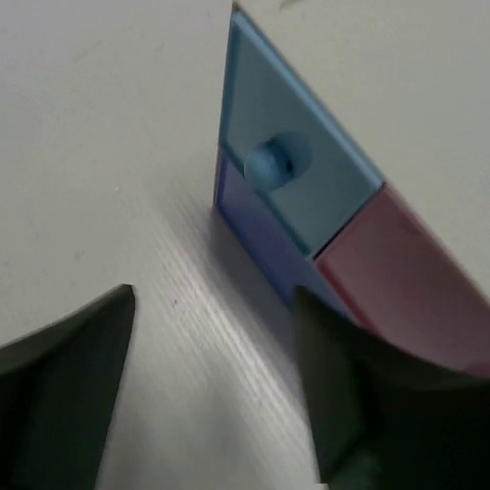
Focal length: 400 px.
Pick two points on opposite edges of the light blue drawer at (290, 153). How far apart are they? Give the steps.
Real size ~ 6.9 cm
Edges: (225, 75), (347, 221)
Apparent size = sqrt((347 - 225)**2 + (221 - 75)**2) = 190 px
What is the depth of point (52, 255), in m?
0.257
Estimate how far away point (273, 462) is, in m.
0.228
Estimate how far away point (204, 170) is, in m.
0.286
